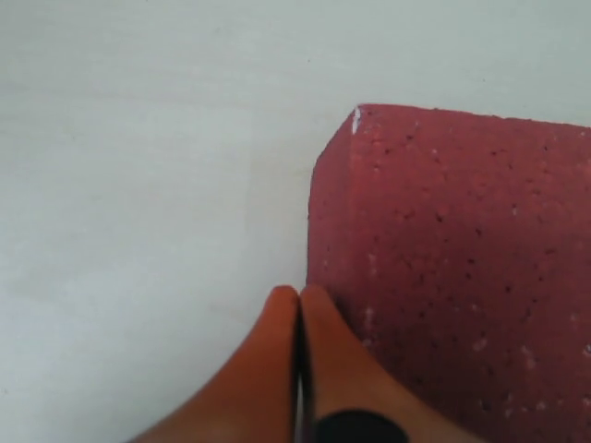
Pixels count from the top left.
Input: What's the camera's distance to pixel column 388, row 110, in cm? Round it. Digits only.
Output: 12
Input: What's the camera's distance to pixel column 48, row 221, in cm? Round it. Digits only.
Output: 15
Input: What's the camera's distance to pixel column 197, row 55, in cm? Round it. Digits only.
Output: 17
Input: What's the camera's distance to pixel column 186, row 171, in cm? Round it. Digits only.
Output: 16
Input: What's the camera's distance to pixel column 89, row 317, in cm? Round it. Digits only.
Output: 14
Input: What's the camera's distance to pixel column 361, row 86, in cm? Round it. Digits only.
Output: 18
